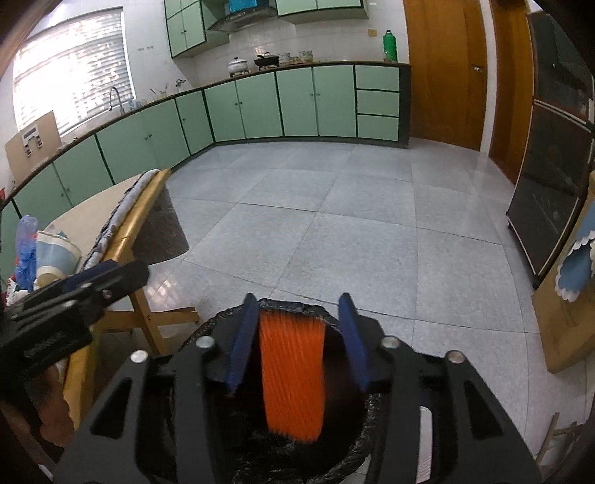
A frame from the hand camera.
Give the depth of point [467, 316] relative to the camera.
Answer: roughly 56.7 centimeters
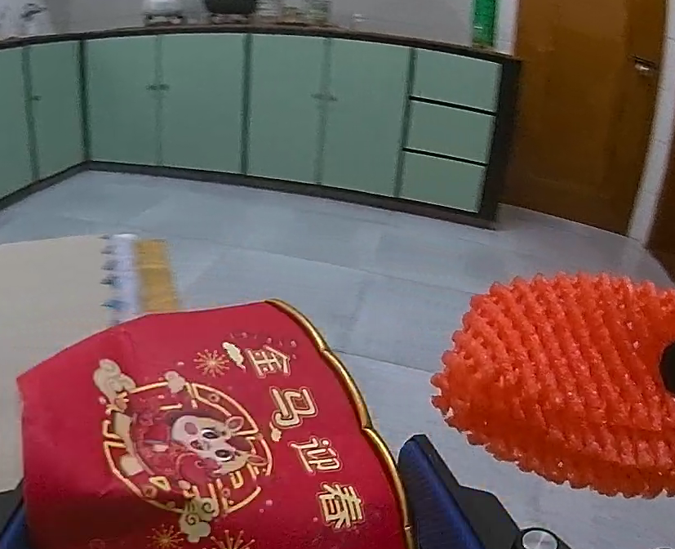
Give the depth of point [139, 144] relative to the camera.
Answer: roughly 230.7 centimeters
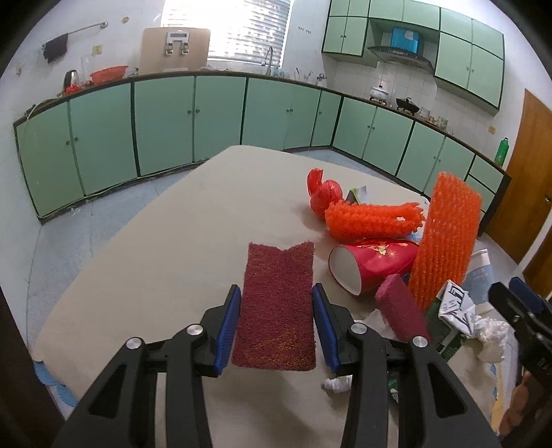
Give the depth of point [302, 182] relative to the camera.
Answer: roughly 37.8 centimeters
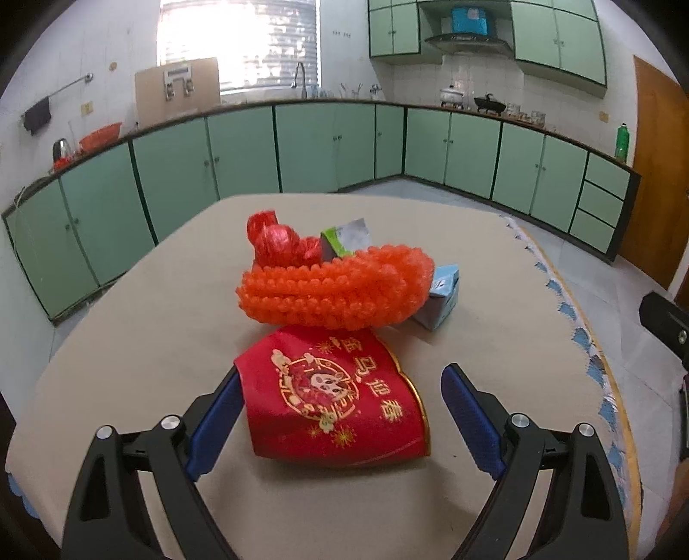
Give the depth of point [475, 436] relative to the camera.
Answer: roughly 7.4 centimeters
